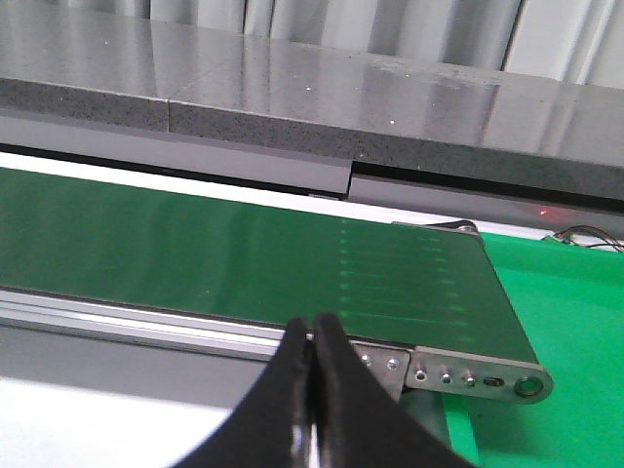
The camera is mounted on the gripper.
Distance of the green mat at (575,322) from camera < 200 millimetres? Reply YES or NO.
NO.

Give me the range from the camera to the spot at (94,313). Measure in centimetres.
28.1 centimetres.

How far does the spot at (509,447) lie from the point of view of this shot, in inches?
About 12.1 inches.

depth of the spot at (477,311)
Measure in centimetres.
Somewhere near 31.4 centimetres.

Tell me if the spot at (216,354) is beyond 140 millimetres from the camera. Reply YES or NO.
YES.

